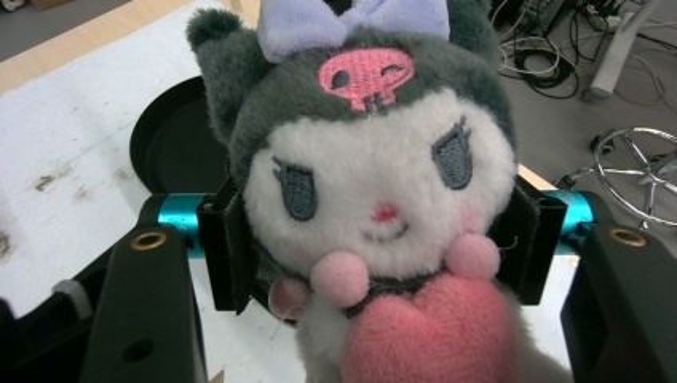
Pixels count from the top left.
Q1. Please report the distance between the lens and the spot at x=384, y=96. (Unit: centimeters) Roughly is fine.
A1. 7 centimeters

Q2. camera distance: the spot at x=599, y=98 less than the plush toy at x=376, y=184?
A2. no

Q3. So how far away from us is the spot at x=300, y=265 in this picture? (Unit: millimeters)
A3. 77 millimeters

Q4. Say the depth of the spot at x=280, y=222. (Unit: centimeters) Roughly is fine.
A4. 8 centimeters

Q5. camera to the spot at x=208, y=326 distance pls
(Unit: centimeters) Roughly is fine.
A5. 27 centimeters

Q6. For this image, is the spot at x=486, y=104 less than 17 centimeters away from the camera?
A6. yes

